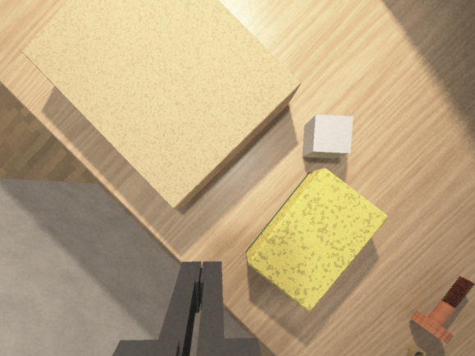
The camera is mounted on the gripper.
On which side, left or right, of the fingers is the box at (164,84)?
Left.

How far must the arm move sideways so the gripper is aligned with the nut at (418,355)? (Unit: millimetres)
Right: 210 mm.

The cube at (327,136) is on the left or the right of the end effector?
Right.

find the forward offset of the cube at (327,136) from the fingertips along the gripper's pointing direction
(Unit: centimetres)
About 7.8 cm.

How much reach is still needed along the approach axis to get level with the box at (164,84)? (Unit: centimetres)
About 8.4 cm.

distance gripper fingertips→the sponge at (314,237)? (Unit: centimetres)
About 10.8 cm.

